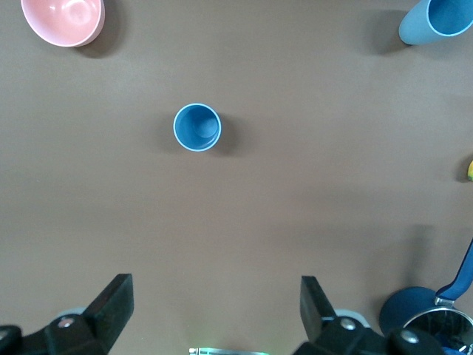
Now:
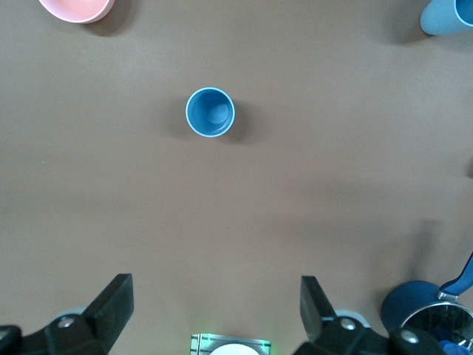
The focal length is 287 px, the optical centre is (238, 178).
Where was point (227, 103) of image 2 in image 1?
[215, 118]
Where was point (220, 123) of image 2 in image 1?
[209, 137]
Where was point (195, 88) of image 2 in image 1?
[183, 104]
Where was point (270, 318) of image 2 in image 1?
[268, 329]
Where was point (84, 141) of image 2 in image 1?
[78, 159]
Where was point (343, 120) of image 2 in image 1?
[330, 130]
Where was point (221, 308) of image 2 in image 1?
[218, 320]
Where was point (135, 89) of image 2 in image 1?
[126, 107]
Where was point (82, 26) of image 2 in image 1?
[73, 49]
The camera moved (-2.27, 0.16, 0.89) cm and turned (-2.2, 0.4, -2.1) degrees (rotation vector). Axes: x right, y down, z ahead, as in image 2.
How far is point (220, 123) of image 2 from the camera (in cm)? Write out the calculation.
Same point in image 1: (209, 137)
Lens distortion: small
Corrected for the turn = (209, 137) rotated by (2.2, -0.4, 2.1) degrees = (209, 125)
Shift in x = 209 - 220 = -11 px
Pixels from centre = 209 - 238 = -29 px
Depth = (focal length · move right - pixels from centre · move ahead) / shift = (287 · (-2.27) - (-29) · 0.89) / (-11) = (-651.49 - (-25.81)) / (-11) = -625.68 / (-11) = 56.9 cm
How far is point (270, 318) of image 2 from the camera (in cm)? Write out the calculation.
Same point in image 1: (268, 329)
Lens distortion: small
Corrected for the turn = (268, 329) rotated by (2.2, -0.4, 2.1) degrees = (260, 316)
Shift in x = 260 - 270 = -10 px
Pixels from centre = 260 - 238 = 22 px
Depth = (focal length · move right - pixels from centre · move ahead) / shift = (287 · (-2.27) - 22 · 0.89) / (-10) = (-651.49 - 19.58) / (-10) = -671.07 / (-10) = 67.1 cm
